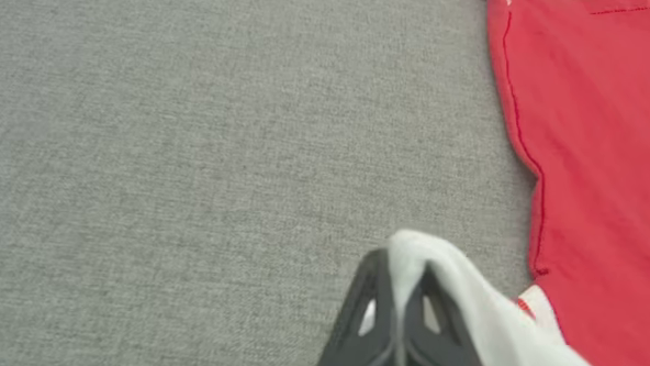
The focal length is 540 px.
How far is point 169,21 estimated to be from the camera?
24.9cm

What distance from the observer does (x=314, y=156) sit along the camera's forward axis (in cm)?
19.7

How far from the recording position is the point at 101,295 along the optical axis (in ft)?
0.494

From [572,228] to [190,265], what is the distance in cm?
12.8

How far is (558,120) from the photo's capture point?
226 mm

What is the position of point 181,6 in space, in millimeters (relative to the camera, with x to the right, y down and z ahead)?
(-65, -81, 260)

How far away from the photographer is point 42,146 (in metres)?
0.186

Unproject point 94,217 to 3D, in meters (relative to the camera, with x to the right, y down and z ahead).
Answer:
(-0.069, 0.011, 0.168)

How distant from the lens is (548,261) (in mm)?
169

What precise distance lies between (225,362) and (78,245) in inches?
2.24

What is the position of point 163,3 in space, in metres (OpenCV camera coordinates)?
(-0.073, -0.081, 0.259)

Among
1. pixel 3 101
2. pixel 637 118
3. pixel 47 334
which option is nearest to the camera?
pixel 47 334

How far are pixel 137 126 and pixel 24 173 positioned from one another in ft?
0.127

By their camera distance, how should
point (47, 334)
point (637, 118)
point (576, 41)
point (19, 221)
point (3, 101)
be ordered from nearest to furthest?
1. point (47, 334)
2. point (19, 221)
3. point (3, 101)
4. point (637, 118)
5. point (576, 41)

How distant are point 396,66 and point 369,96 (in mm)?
30

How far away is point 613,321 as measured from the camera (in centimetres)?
15.7

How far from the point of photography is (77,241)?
162 millimetres

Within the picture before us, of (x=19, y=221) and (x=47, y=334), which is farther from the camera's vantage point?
(x=19, y=221)

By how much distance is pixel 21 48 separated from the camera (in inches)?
8.78

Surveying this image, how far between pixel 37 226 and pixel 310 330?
86 millimetres

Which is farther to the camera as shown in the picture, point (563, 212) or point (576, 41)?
point (576, 41)

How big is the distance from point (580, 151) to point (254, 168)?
0.132 m

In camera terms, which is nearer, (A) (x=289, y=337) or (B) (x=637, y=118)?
(A) (x=289, y=337)
